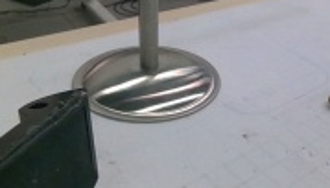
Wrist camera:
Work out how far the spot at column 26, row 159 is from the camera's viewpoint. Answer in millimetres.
about 70mm
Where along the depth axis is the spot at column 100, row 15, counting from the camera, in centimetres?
about 213.1cm
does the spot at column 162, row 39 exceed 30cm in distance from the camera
yes
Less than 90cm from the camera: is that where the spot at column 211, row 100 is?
yes
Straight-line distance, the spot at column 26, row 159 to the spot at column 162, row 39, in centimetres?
about 45.8cm
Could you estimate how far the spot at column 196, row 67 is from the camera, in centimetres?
about 44.7cm
